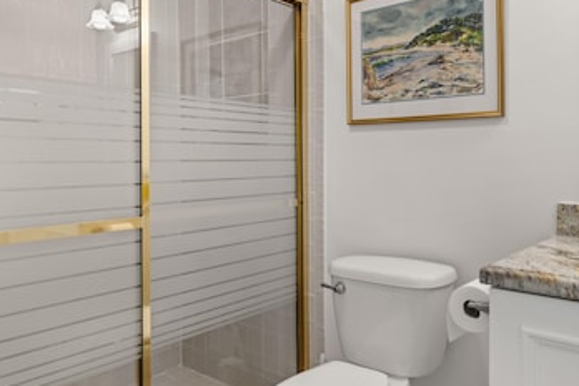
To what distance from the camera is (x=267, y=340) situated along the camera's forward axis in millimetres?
2142

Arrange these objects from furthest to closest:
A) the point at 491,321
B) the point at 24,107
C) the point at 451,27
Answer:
1. the point at 451,27
2. the point at 24,107
3. the point at 491,321

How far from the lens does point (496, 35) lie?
5.16 ft

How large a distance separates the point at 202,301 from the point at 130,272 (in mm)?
315

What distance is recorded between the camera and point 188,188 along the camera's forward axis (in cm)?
180

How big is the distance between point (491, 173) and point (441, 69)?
42cm

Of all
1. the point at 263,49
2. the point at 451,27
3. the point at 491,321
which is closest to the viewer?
the point at 491,321

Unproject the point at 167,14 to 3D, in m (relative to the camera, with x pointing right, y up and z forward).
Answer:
(-0.40, 0.60, 1.70)

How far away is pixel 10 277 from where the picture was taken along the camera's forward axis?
4.67 feet

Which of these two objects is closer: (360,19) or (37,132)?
(37,132)

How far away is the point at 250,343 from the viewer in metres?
2.09

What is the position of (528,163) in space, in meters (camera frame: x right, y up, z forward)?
(0.77, 0.09, 1.54)

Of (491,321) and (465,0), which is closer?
(491,321)

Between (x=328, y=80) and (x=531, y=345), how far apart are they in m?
1.36

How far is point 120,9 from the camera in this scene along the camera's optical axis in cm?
158

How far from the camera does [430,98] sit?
5.78ft

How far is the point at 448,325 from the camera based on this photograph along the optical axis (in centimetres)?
159

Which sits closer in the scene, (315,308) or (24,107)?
(24,107)

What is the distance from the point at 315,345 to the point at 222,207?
77cm

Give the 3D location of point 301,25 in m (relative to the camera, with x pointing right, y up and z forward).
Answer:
(0.06, 0.73, 2.14)

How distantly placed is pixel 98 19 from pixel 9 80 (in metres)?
0.32

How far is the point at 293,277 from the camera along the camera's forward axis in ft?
7.26

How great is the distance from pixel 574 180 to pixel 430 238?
542mm
